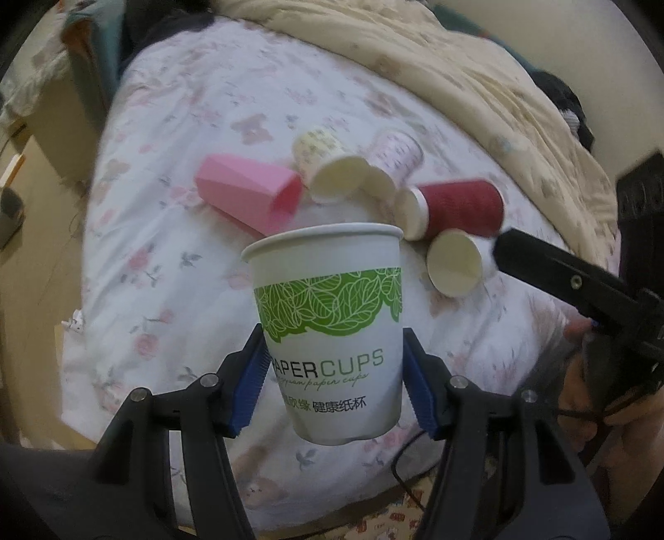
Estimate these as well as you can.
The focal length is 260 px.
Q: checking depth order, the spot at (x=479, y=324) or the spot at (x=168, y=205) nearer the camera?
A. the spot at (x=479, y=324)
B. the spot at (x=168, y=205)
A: B
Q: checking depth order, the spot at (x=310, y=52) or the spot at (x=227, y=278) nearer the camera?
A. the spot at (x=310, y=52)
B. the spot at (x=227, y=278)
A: B
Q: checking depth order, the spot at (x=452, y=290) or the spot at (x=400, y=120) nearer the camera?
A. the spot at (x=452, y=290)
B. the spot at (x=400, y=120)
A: A
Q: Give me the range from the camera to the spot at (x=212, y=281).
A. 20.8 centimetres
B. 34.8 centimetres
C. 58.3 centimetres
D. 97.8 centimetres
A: A
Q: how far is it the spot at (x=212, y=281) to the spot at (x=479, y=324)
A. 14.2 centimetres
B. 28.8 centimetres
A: B
